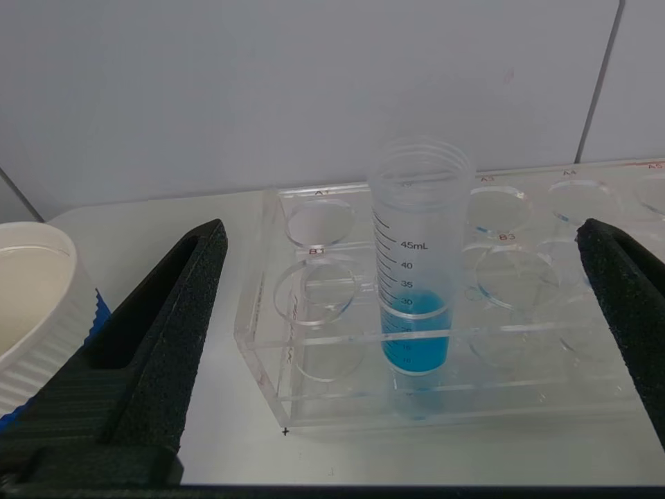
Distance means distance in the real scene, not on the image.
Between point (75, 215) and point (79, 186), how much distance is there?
0.023m

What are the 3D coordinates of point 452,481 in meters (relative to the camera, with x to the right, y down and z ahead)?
(0.052, 0.100, 0.189)

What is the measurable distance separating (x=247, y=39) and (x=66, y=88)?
0.125 metres

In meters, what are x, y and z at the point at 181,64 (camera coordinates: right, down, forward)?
(-0.092, -0.114, 0.279)

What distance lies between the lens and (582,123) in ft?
0.962

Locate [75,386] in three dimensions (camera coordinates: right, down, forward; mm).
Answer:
(-40, 21, 72)

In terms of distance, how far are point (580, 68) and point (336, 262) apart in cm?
19.5

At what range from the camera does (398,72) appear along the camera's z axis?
275 mm

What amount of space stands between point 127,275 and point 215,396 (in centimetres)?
11.9

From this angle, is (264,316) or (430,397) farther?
(264,316)

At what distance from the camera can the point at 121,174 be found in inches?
13.52

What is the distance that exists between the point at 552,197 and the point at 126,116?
0.282 m

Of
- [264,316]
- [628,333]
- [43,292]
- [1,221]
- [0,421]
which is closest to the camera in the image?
[628,333]

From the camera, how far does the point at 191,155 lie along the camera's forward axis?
0.329 m

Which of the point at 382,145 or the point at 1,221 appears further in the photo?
the point at 1,221

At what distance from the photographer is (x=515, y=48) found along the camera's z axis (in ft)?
0.853

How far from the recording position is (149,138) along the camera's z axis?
320 millimetres

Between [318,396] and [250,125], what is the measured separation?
7.32 inches

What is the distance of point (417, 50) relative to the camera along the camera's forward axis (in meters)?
0.265

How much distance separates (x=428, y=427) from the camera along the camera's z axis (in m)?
0.206

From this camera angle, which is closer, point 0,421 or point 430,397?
point 0,421

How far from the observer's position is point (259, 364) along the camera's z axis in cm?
22.2

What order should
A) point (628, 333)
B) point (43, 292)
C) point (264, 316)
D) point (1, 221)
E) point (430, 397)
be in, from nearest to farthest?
point (628, 333) < point (43, 292) < point (430, 397) < point (264, 316) < point (1, 221)
